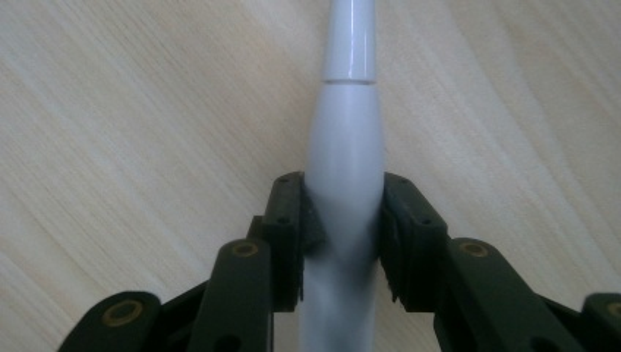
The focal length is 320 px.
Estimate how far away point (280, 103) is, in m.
0.12
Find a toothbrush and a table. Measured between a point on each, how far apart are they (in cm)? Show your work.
Toothbrush: pixel (344, 147), depth ≈ 8.3 cm
Table: pixel (132, 110), depth ≈ 12.2 cm
Gap in the image plane ≈ 7.9 cm
Depth gap = 12.2 - 8.3 = 3.9 cm
Straight-line distance = √(gap in the image plane² + depth gap²) = √(7.9² + 3.9²) = 8.8 cm
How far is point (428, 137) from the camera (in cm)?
11.8
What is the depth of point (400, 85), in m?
0.12
